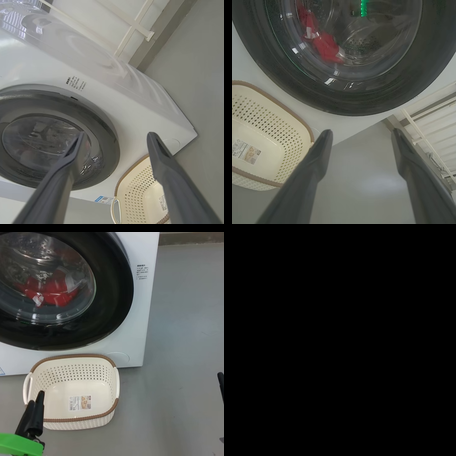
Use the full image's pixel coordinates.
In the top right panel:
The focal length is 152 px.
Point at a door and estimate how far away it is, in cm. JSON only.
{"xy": [436, 62], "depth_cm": 34.6}
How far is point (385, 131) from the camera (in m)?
1.593
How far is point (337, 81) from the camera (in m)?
0.424
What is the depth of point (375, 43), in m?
0.427
